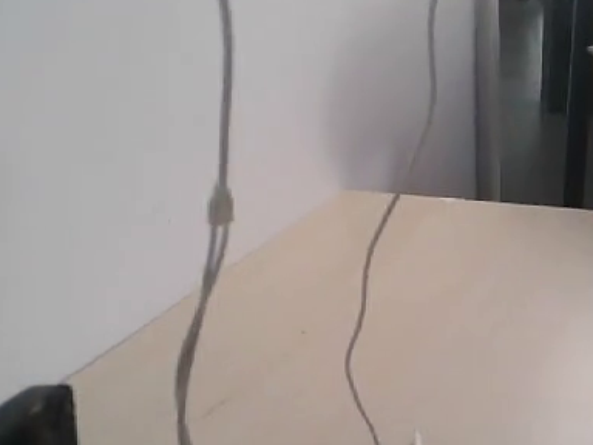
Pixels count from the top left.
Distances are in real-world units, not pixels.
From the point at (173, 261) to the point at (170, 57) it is 18.6 cm.
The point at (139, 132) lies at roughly 66.2 cm from the camera.
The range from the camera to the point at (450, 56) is 125.6 cm.
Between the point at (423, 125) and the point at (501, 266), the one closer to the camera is the point at (501, 266).
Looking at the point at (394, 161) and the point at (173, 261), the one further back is the point at (394, 161).
